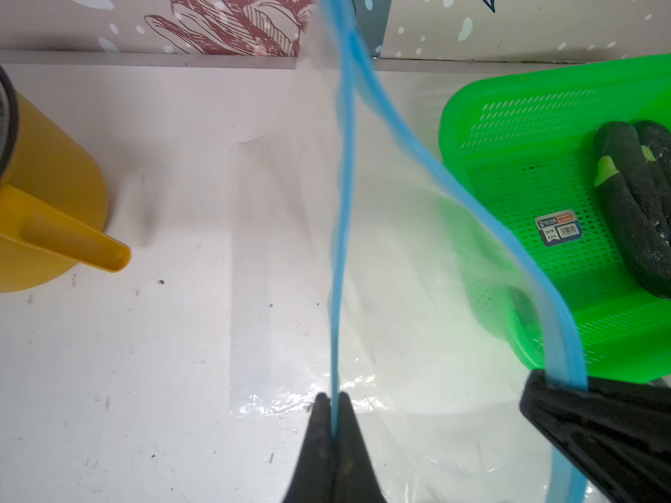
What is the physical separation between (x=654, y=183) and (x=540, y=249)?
0.153 meters

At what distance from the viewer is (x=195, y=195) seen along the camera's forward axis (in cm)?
31.4

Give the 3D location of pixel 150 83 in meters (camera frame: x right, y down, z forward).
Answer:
(-0.229, -0.195, 0.341)

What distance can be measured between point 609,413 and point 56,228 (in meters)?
0.306

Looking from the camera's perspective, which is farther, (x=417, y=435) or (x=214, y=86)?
(x=214, y=86)

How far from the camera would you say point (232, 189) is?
0.320 metres

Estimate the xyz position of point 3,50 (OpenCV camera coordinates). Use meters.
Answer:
(-0.425, -0.241, 0.347)

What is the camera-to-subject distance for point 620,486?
0.293ft

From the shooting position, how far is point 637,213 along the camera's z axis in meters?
0.326

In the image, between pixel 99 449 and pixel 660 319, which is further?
pixel 660 319

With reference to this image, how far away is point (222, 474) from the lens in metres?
0.256

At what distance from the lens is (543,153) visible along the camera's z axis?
1.208 feet

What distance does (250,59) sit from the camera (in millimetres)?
385

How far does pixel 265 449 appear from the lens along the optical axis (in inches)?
10.39

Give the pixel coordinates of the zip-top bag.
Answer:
(342,218)

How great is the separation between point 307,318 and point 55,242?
0.687ft

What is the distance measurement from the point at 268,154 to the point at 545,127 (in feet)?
1.073

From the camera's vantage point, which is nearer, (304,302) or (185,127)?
(304,302)
